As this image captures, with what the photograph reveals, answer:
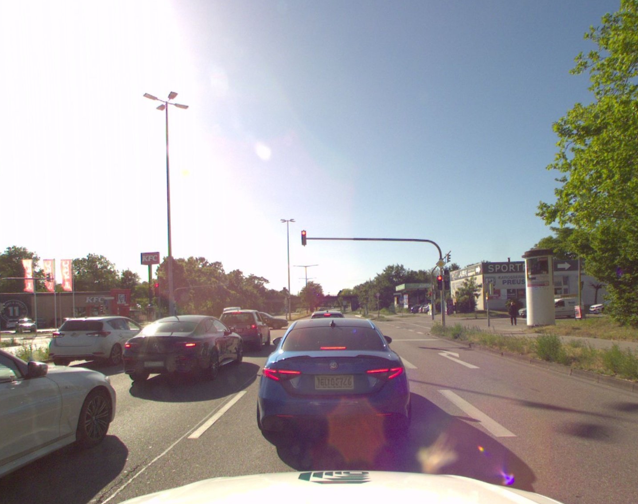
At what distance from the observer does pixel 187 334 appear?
876 centimetres

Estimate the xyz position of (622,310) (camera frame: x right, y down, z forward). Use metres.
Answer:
(11.35, 2.18, 15.70)

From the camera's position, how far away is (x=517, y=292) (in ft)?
178

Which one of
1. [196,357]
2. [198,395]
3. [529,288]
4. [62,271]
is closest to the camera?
[198,395]

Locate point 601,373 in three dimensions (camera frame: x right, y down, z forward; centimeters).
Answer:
(587, 248, 854)

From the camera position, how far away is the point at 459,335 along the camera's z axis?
62.7ft

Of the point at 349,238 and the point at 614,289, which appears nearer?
the point at 614,289

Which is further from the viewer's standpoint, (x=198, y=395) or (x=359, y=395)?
(x=198, y=395)

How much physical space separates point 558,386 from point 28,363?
8.45m

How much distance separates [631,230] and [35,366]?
655 inches

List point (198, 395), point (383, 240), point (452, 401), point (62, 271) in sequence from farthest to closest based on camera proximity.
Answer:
1. point (62, 271)
2. point (383, 240)
3. point (198, 395)
4. point (452, 401)

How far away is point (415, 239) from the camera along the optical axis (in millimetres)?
24970

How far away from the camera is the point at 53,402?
4.08 meters

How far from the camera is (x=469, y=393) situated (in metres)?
7.34

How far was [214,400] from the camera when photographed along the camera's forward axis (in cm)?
706

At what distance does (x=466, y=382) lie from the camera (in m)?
8.54

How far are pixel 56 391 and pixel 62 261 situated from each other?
58653 millimetres

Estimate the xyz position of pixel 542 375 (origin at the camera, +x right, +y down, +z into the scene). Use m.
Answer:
(4.98, 2.73, 9.22)

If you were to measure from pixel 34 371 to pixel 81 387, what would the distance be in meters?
0.76

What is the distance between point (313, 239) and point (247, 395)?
1803 cm

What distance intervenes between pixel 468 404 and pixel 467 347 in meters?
10.4

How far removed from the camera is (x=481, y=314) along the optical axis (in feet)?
165

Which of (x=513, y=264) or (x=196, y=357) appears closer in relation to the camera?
(x=196, y=357)
